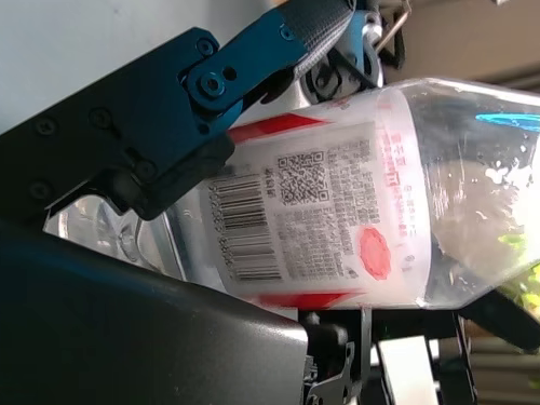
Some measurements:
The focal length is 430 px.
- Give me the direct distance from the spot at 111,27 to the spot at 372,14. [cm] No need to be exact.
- roughly 15 centimetres
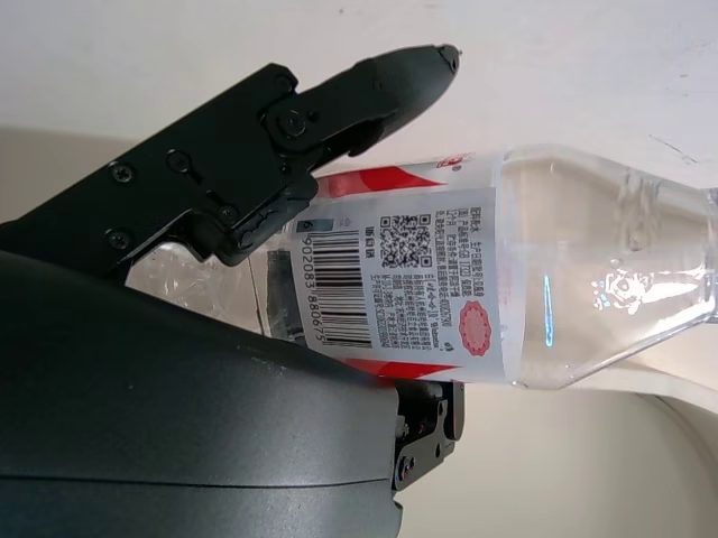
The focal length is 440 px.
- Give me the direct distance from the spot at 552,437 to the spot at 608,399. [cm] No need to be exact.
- roughly 9 centimetres
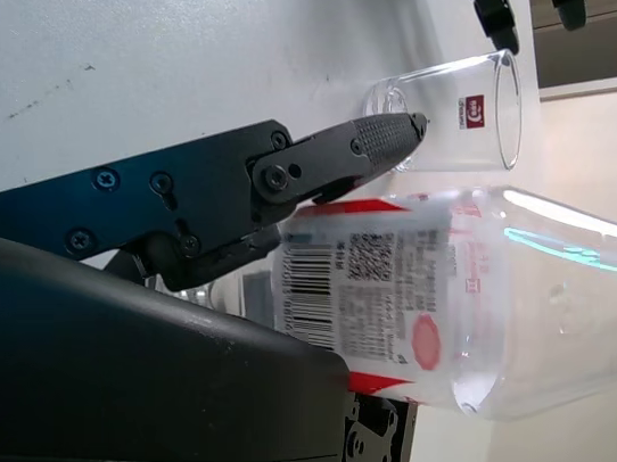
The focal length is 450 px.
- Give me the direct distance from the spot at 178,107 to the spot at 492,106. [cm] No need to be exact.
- roughly 15 centimetres
